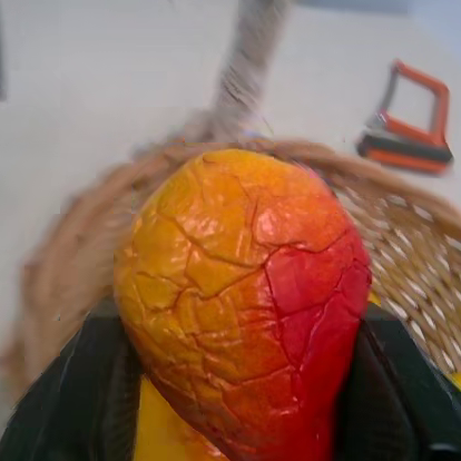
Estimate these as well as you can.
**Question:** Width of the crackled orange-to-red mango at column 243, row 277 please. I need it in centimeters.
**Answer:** 3.9 cm

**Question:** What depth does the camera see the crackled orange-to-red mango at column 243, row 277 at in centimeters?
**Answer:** 6.6 cm

